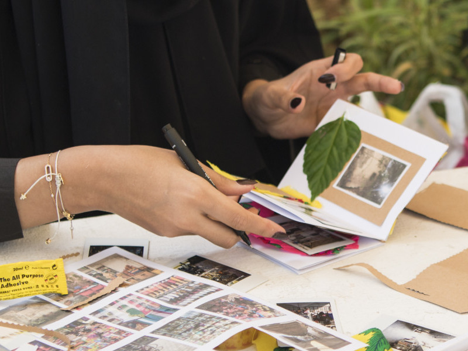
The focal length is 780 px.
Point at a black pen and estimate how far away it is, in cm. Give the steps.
Location: (193, 165)
Opposite edges: (165, 125), (251, 245)
Span in pixels = √((251 - 165)² + (245 - 125)²) = 148 px
Real span ≈ 10.3 cm
Depth = focal length × real span / span in pixels = 780 × 10.3 / 148 = 54.3 cm
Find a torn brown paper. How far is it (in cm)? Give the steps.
Location: (100, 293)
Opposite edges: (64, 310), (124, 279)
Span in pixels = √((124 - 64)² + (310 - 279)²) = 68 px
Real span ≈ 4.4 cm
Depth = focal length × real span / span in pixels = 780 × 4.4 / 68 = 50.5 cm
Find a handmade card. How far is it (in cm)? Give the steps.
Location: (362, 177)
Opposite edges: (285, 216), (439, 142)
Span in pixels = √((439 - 285)² + (216 - 142)²) = 171 px
Real span ≈ 13.4 cm
Depth = focal length × real span / span in pixels = 780 × 13.4 / 171 = 61.1 cm
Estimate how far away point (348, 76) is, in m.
0.688
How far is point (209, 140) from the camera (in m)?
0.758
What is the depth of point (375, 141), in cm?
62.5
